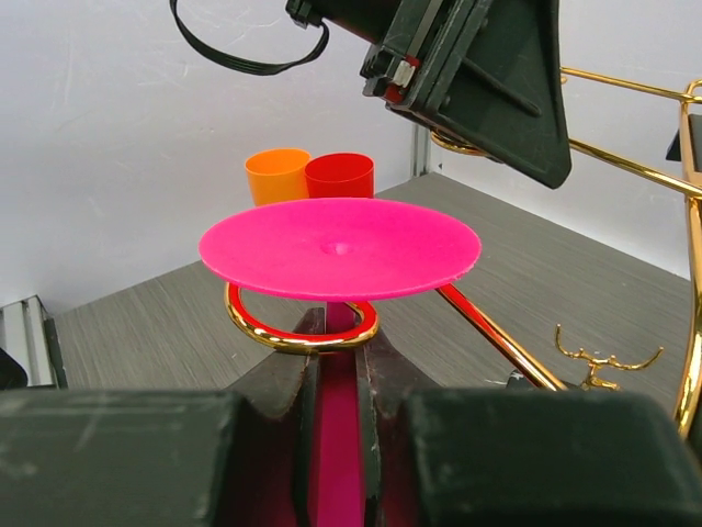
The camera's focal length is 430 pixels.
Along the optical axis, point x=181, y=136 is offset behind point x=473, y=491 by 59cm.
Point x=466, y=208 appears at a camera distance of 75cm.
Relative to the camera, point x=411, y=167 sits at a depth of 92cm.
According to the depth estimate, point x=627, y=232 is 63cm from the camera.
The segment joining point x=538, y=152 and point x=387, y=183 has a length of 72cm.
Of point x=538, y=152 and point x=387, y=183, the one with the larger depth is point x=387, y=183.
